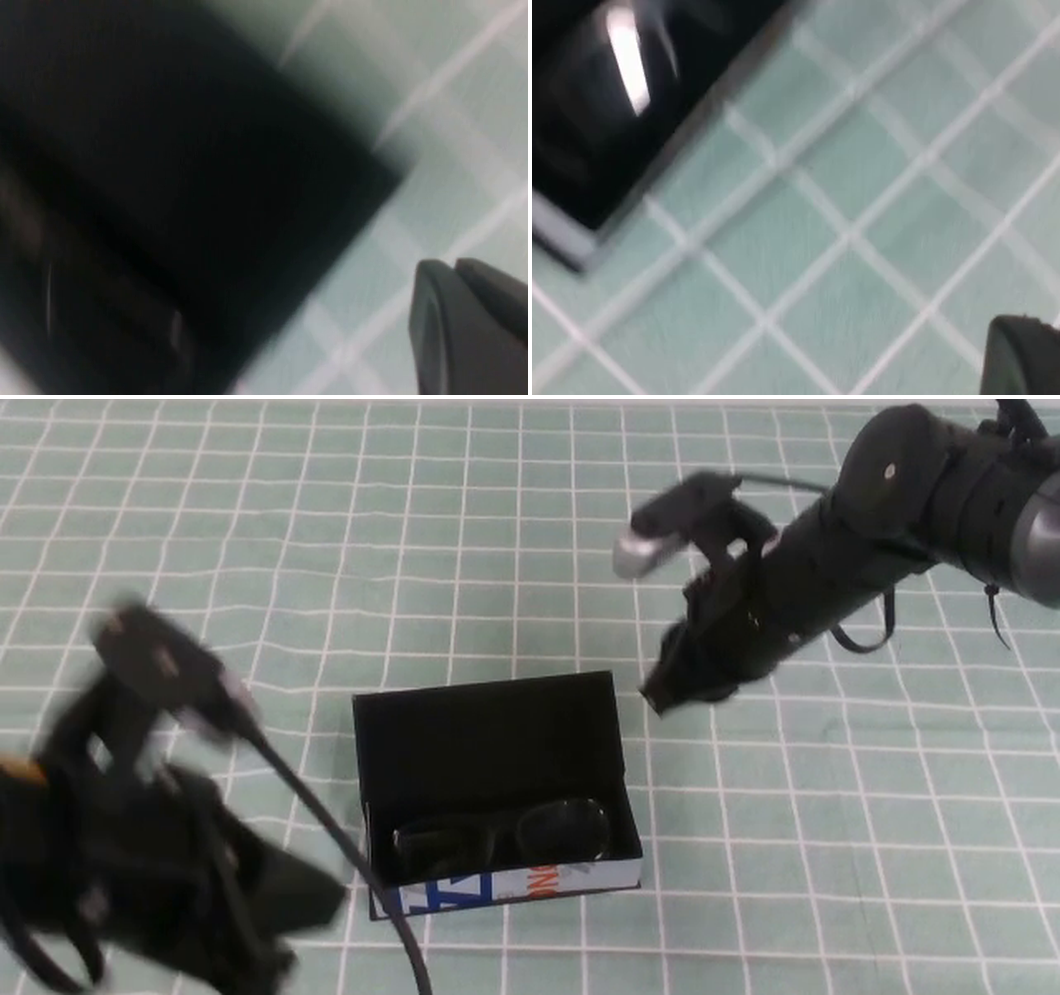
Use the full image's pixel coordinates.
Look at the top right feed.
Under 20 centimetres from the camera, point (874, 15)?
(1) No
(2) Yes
1
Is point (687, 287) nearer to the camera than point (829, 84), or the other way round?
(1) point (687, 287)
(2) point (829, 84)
1
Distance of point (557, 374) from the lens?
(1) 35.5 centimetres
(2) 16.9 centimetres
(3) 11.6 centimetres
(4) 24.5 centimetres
4
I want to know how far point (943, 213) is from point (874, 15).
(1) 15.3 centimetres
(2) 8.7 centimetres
2
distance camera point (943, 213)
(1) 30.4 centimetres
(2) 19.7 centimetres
1
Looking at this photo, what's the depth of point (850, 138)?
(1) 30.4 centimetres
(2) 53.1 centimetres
1
